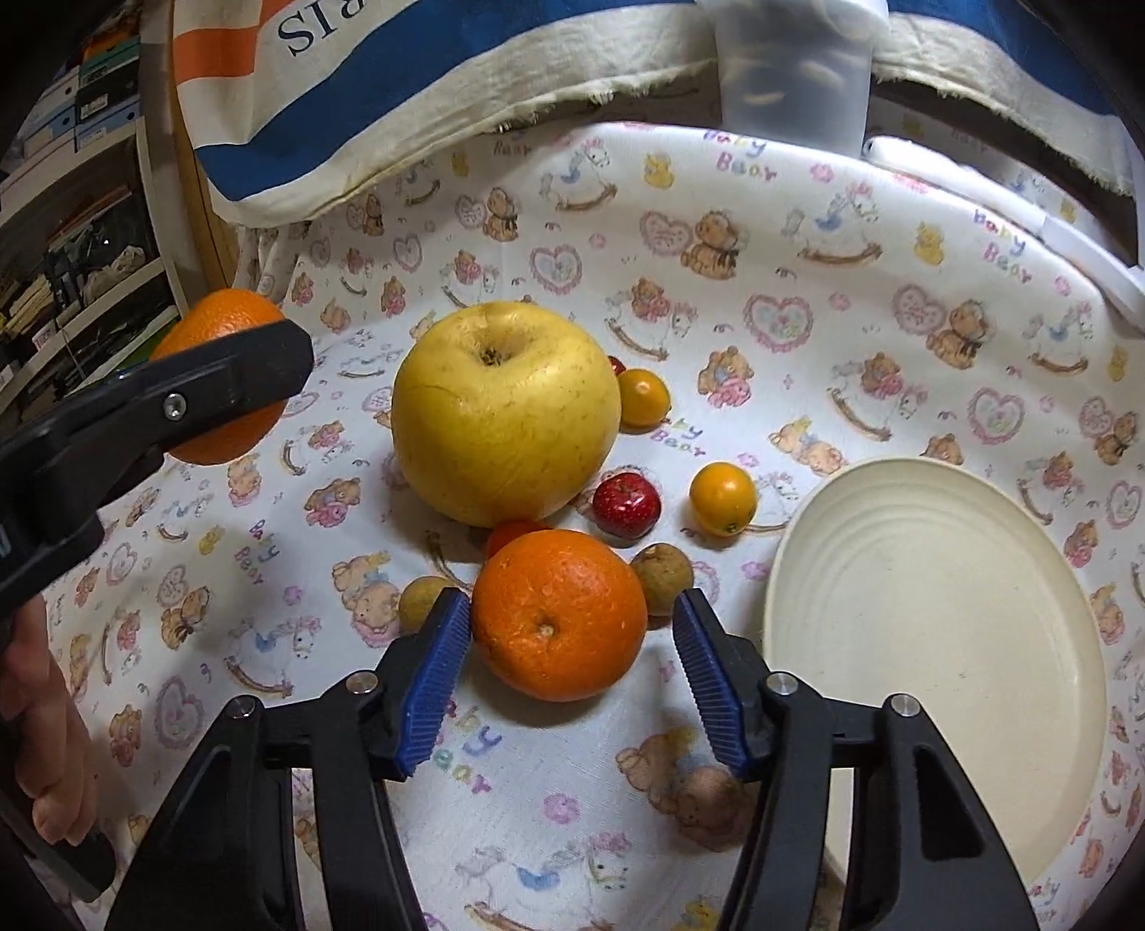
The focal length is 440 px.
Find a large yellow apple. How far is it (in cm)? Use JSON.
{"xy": [507, 399], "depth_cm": 13.1}
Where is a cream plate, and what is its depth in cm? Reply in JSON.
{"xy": [912, 580], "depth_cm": 13.9}
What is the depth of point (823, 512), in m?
0.149
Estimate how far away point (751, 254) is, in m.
0.179
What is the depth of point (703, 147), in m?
0.153
